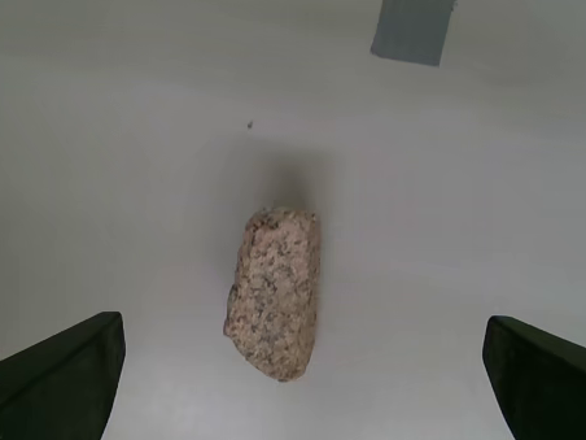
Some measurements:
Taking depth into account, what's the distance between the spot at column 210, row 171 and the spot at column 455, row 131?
roughly 92 mm
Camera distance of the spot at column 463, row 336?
roughly 199 mm
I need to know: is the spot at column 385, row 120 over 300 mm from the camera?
nope
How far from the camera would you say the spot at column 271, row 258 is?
roughly 161 mm
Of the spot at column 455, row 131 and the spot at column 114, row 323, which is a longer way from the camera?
the spot at column 455, row 131
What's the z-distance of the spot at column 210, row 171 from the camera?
roughly 196 mm
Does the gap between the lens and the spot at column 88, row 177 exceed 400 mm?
nope
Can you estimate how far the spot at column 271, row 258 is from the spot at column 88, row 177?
roughly 88 mm
